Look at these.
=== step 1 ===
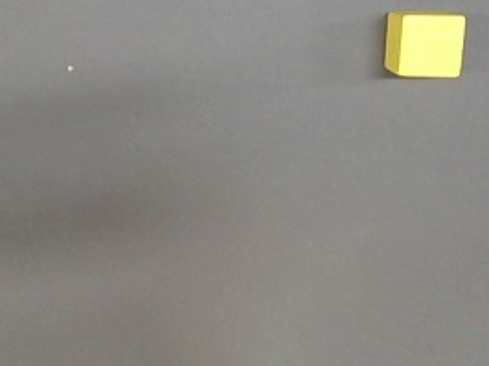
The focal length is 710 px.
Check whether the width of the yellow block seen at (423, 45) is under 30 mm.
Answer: No
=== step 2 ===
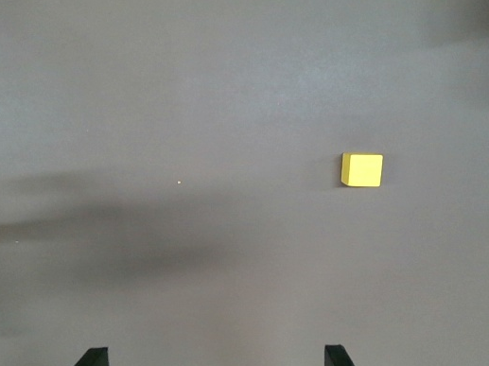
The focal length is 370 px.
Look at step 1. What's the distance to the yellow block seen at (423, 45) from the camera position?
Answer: ~561 mm
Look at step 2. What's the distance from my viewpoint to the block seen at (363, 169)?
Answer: ~559 mm
